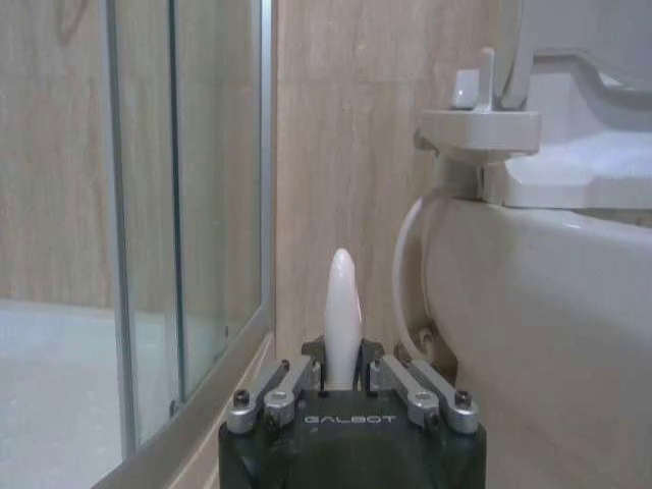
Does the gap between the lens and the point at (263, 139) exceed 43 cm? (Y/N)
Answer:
Y
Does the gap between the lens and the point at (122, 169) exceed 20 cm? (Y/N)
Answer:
Y
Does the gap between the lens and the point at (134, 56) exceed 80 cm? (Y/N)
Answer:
N
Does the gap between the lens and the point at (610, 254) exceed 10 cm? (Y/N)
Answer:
Y
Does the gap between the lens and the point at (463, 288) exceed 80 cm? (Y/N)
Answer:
N
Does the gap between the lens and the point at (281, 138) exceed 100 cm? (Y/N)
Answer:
N
